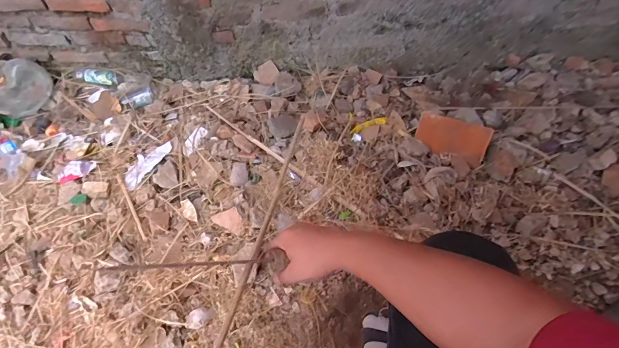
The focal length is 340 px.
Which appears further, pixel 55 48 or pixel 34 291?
pixel 55 48

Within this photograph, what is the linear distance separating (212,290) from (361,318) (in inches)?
14.53

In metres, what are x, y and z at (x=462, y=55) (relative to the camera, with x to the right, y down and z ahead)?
(0.569, -0.442, 1.273)

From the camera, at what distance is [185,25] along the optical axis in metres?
1.156

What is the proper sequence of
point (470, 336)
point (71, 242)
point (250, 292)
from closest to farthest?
1. point (470, 336)
2. point (250, 292)
3. point (71, 242)

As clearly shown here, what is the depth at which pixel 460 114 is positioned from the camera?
1.016 meters

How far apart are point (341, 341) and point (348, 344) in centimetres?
1.7

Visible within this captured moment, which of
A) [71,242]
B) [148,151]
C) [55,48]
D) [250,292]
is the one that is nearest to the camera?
[250,292]

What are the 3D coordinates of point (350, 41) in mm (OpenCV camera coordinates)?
(147, -469, 1219)

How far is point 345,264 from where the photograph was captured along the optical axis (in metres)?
0.440

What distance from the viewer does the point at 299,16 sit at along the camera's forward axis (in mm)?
1167

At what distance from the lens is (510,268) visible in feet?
1.607

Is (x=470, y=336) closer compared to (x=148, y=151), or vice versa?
(x=470, y=336)

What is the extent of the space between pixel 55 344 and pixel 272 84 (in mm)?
968

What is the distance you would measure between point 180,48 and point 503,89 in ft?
3.821

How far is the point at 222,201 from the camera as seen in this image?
0.963 metres

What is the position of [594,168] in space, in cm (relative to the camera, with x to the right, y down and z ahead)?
(80.1, -1.5, 95.8)

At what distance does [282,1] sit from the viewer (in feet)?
3.736

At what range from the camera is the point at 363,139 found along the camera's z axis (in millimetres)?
1083

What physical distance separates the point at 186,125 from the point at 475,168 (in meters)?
0.923

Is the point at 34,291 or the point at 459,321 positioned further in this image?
the point at 34,291

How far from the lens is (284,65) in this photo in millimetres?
1275

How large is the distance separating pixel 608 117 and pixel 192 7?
1.396 metres
